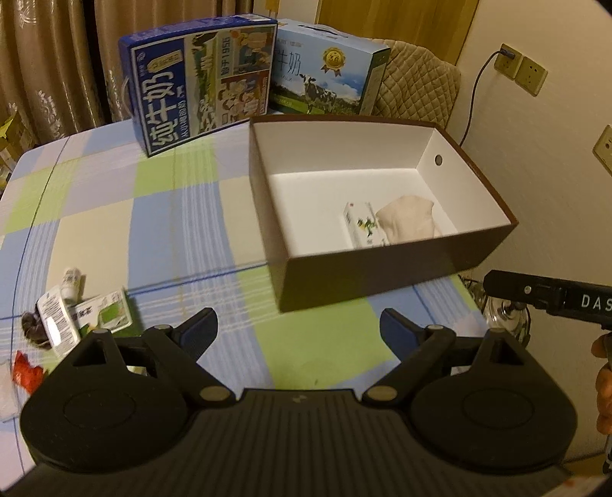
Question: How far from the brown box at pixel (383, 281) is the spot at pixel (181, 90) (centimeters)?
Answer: About 44.0 cm

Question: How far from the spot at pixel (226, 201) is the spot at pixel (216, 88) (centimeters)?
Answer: About 22.8 cm

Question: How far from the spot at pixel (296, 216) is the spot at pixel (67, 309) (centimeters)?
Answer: About 33.9 cm

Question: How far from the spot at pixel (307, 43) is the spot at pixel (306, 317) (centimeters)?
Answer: About 49.5 cm

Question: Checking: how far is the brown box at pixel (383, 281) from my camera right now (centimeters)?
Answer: About 33.0 cm

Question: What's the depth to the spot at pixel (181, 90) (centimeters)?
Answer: About 41.2 cm

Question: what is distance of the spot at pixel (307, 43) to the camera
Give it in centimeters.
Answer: About 45.9 cm

